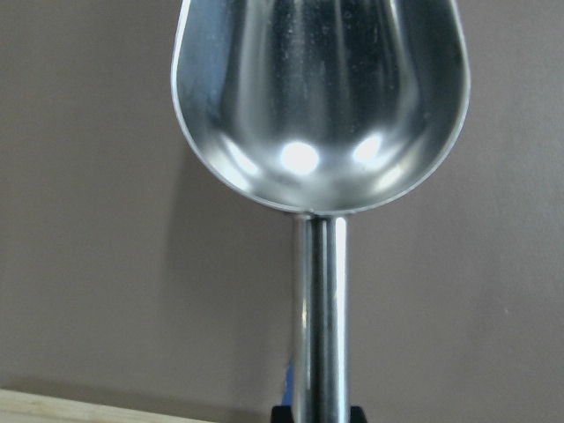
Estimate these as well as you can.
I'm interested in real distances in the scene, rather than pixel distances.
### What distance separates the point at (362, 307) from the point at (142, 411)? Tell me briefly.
Roughly 0.148m in a straight line.

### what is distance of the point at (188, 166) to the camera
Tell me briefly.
Roughly 0.247m from the viewpoint.

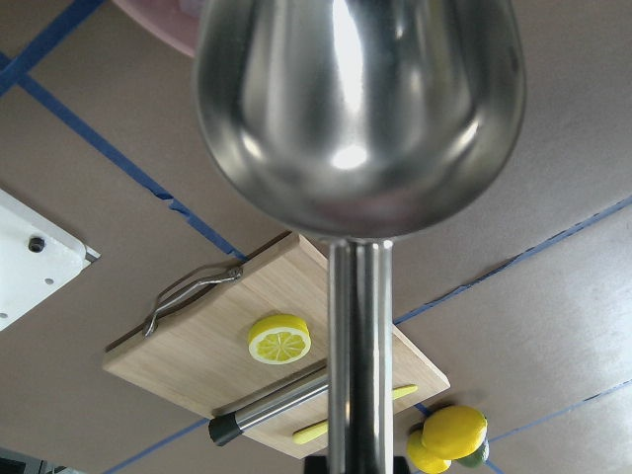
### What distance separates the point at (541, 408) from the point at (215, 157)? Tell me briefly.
Roughly 0.744m in a straight line.

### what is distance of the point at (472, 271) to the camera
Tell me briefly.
Roughly 0.459m from the viewpoint.

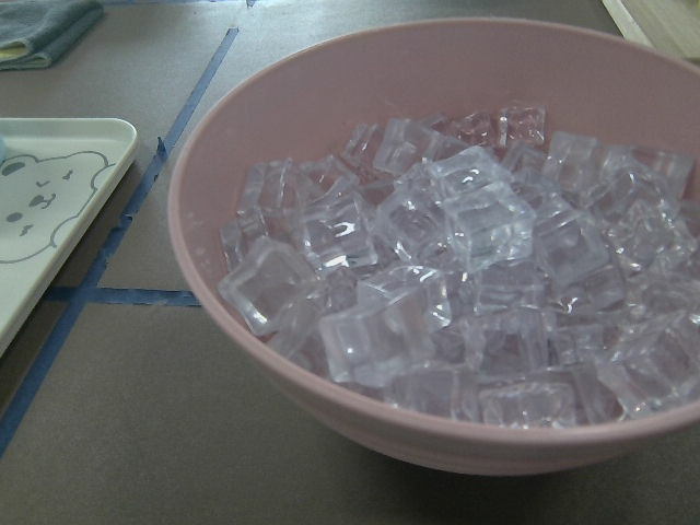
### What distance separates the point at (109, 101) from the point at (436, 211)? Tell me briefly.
Roughly 0.329m in a straight line.

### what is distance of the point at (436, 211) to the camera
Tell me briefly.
Roughly 0.192m from the viewpoint.

